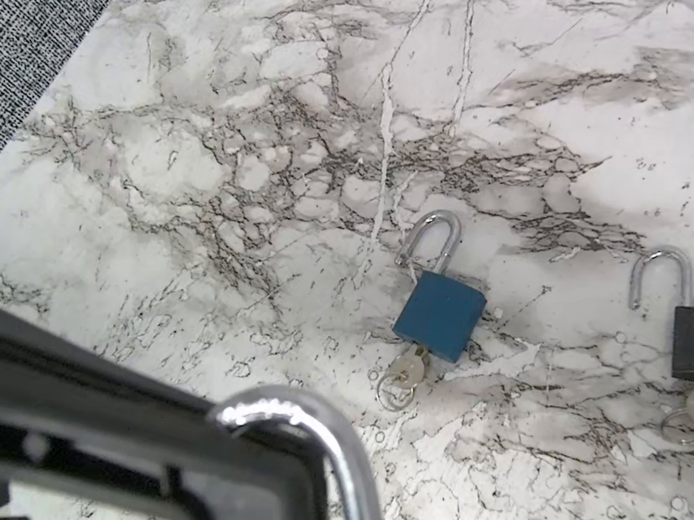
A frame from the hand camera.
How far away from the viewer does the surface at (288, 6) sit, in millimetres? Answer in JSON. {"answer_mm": 476}
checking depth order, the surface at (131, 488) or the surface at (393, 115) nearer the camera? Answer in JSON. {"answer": "surface at (131, 488)"}
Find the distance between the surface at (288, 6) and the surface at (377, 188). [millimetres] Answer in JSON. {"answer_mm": 206}
